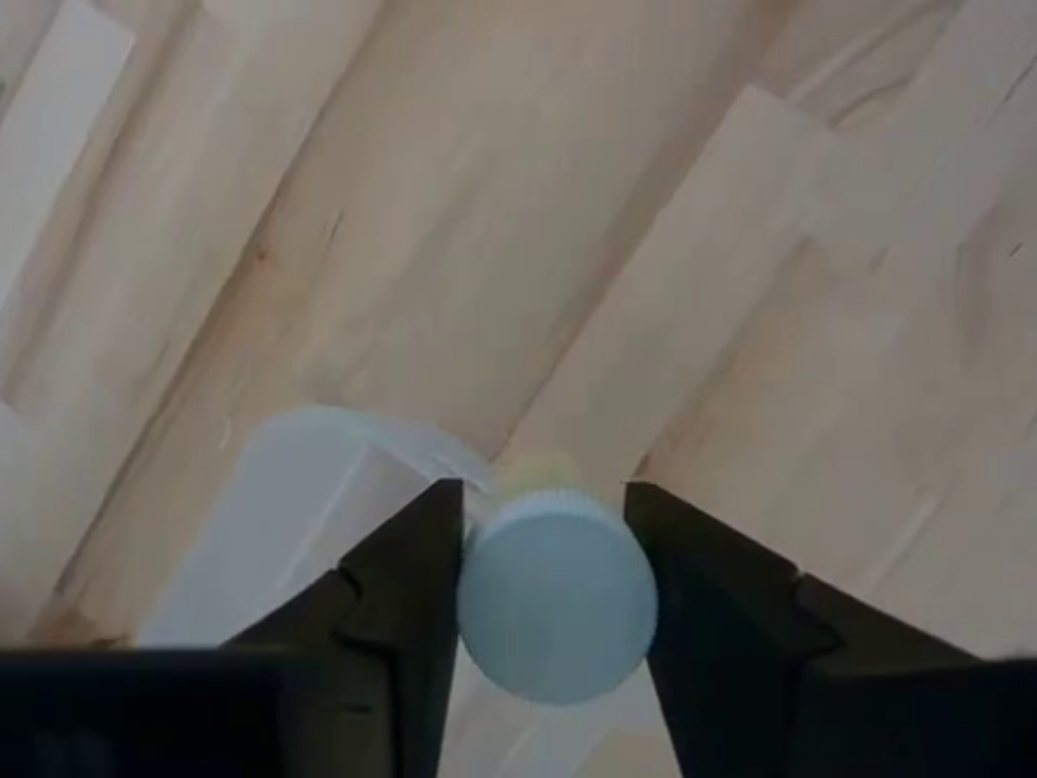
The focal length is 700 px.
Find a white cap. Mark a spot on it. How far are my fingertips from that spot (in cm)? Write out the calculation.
Where the fingertips would meet: pixel (553, 518), depth: about 11.0 cm
White cap: pixel (558, 586), depth: about 8.9 cm
Ahead = object depth - fingertip depth = 8.9 - 11.0 = -2.1 cm
Right of the fingertips: about -0.1 cm
Down from the fingertips: about 0.5 cm
Distance = sqrt(ahead^2 + right^2 + down^2) = sqrt((-2.1)^2 + (-0.1)^2 + 0.5^2) = 2.2 cm
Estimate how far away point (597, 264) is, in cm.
26.9
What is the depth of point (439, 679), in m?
0.084
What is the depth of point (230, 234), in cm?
29.9
